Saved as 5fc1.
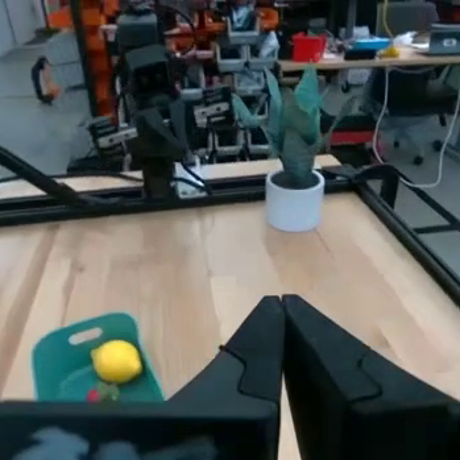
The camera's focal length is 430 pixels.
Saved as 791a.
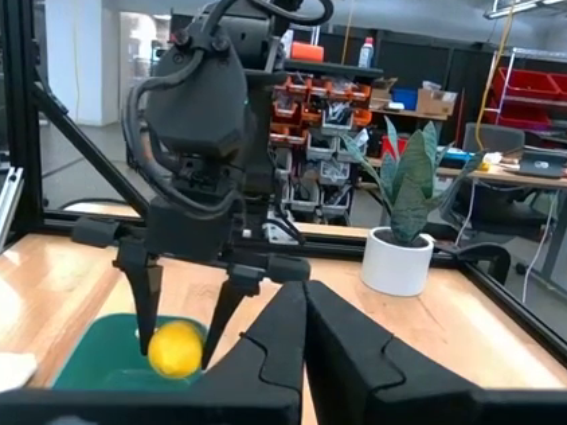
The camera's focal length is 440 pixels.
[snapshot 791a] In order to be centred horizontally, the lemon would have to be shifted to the right.
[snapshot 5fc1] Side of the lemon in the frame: left.
